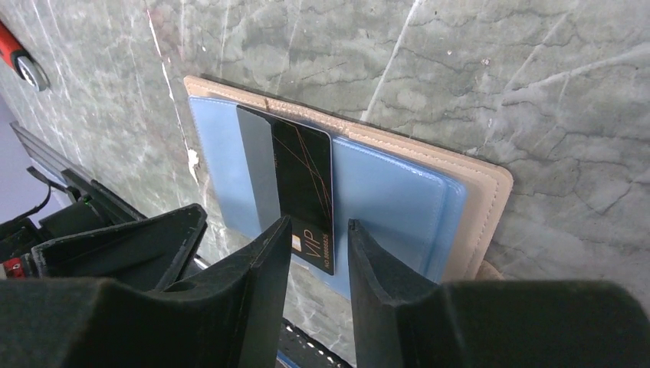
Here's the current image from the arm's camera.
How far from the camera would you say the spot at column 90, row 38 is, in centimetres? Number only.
23.2
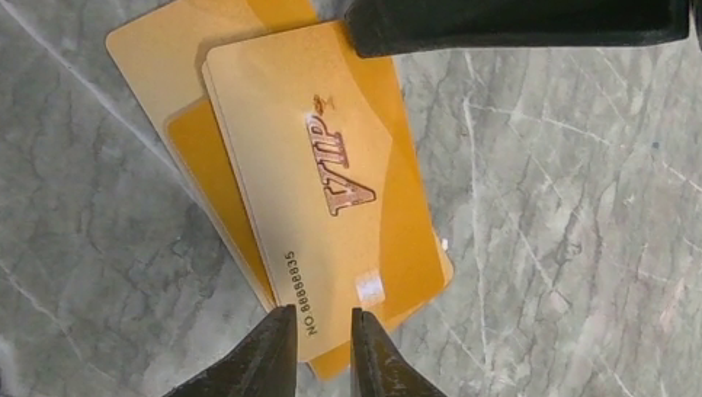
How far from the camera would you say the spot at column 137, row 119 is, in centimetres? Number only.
15.7
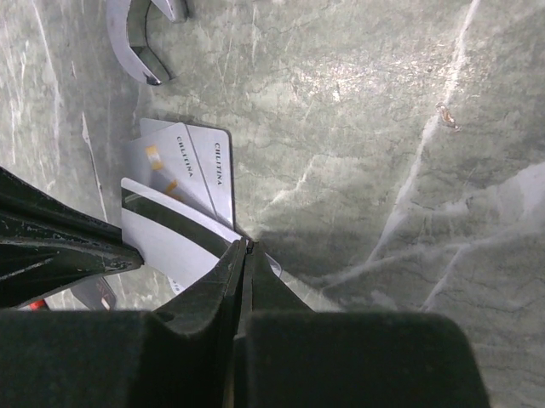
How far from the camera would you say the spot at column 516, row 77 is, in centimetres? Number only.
8.0
